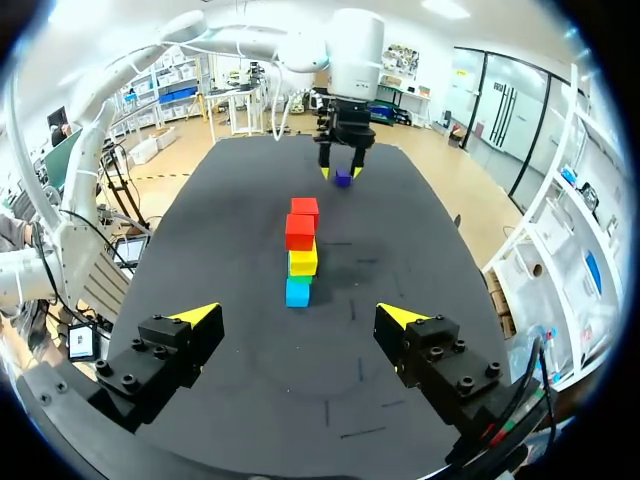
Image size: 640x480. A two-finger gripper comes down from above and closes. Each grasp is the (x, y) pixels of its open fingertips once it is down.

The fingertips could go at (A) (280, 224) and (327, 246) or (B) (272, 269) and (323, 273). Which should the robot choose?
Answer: A

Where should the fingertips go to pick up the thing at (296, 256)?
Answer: [[278, 236], [325, 238]]

